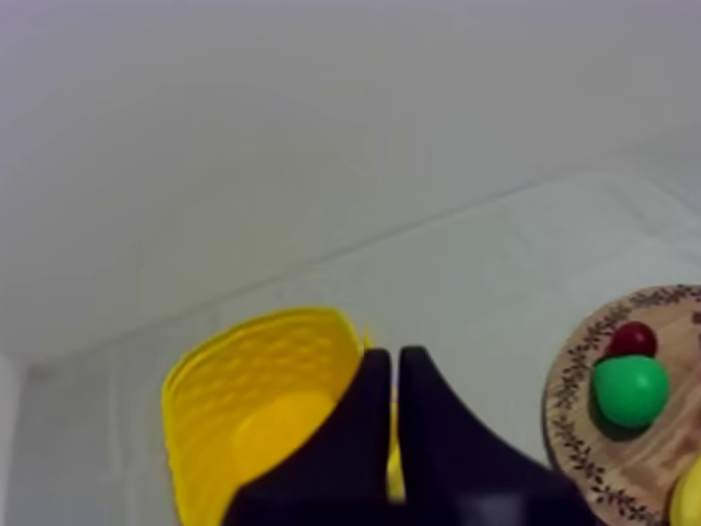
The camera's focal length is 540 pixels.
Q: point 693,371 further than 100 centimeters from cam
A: Nope.
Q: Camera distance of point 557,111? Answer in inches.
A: 29.7 inches.
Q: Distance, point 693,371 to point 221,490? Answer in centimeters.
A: 50.7 centimeters.
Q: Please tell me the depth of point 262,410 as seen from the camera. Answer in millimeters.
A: 573 millimeters.
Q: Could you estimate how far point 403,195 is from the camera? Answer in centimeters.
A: 76.3 centimeters.
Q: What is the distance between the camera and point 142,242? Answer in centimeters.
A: 69.4 centimeters.
